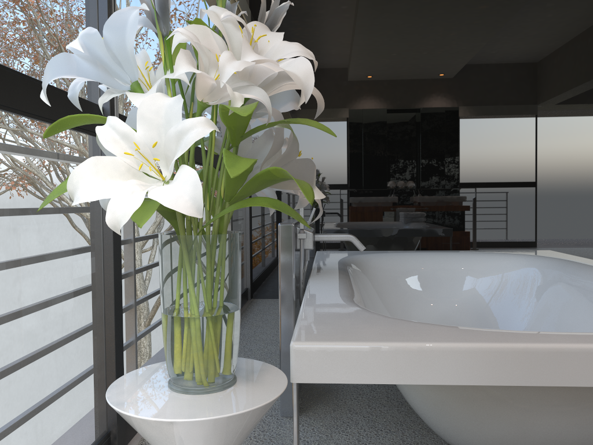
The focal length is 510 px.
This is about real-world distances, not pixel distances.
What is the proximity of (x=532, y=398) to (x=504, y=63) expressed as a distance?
3409mm

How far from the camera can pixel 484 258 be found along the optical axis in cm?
275

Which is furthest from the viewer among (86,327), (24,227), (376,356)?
(86,327)

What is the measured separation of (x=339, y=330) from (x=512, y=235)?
334cm

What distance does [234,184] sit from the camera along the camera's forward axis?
2.81 feet

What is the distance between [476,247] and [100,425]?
2.96 metres

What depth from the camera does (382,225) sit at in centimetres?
413

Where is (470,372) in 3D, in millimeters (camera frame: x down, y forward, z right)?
(311, 1026, 348)

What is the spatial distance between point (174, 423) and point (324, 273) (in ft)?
4.38

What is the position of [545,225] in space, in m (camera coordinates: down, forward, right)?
(0.06, 4.04, 1.96)

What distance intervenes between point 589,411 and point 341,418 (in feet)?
2.88

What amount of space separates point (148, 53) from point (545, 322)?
7.88 ft

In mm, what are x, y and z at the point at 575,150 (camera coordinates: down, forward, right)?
(-523, 4013, 2183)

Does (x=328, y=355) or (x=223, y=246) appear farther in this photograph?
(x=328, y=355)

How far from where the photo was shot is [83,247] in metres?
3.35

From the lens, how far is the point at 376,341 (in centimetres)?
105

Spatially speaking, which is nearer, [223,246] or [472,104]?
[223,246]

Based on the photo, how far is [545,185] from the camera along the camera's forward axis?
159 inches

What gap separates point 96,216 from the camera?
3.38m

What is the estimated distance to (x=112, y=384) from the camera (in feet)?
2.92

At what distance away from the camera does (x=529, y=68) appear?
4.01 m

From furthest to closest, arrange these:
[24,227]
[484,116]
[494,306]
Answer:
[484,116] > [494,306] > [24,227]

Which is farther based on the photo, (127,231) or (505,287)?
(127,231)
